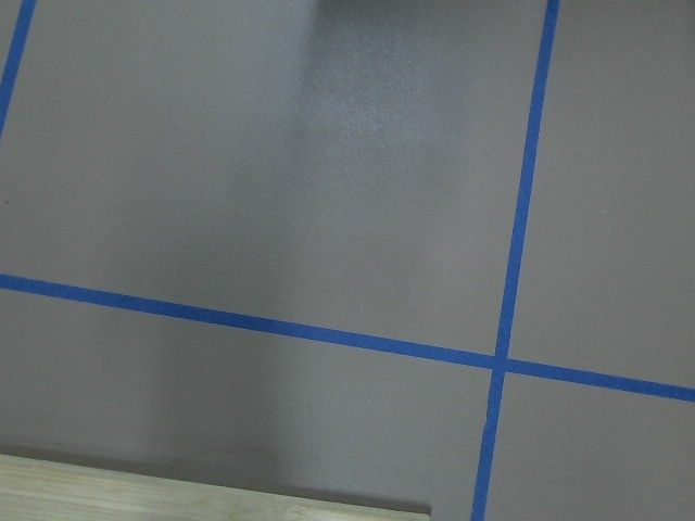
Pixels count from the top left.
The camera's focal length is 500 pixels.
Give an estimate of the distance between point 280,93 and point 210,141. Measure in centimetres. 6.6
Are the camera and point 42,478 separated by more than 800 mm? No
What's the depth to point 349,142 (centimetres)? 38.9
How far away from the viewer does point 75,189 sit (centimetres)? 37.1
